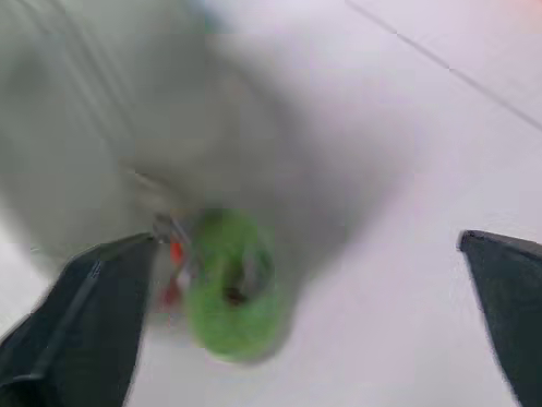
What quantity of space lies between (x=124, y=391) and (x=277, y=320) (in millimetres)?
152

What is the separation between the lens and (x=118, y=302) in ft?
0.253

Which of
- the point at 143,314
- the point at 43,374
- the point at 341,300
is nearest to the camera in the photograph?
the point at 43,374

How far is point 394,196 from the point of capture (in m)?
0.264

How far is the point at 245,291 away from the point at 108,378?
162mm

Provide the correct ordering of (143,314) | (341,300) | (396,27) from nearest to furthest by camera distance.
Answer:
(143,314), (341,300), (396,27)

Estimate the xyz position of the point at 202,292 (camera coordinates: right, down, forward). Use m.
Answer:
(-0.037, 0.048, 0.229)

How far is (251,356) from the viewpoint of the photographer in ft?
0.698

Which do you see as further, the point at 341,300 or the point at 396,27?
the point at 396,27

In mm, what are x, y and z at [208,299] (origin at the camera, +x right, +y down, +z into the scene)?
(-33, 52, 228)

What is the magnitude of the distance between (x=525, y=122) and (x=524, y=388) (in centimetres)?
26.7

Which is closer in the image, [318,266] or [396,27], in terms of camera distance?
[318,266]

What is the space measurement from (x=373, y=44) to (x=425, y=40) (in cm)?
4.1

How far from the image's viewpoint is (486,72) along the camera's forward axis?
32.1 cm

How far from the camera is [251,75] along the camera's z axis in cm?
33.4

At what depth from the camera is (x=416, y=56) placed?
0.336 metres

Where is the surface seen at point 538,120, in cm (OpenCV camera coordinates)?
(18.2, -5.6, 29.4)

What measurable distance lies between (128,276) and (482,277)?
0.248 ft

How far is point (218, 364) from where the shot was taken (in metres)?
0.209

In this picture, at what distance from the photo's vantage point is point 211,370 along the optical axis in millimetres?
207

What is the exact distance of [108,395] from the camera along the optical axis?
0.233 ft

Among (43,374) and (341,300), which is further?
(341,300)

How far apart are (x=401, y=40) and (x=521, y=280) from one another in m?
0.309
